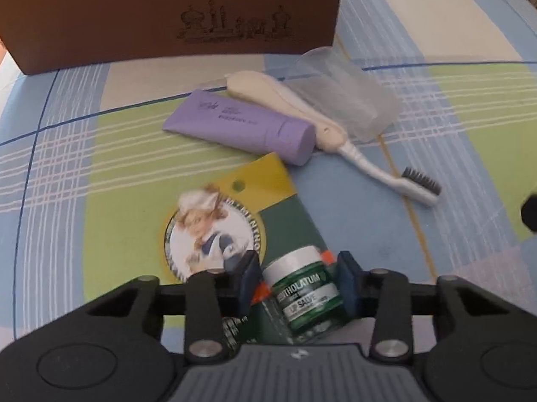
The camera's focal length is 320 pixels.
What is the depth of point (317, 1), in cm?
20.7
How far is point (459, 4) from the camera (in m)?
0.32
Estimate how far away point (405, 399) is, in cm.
4.5
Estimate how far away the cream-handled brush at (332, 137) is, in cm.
21.3
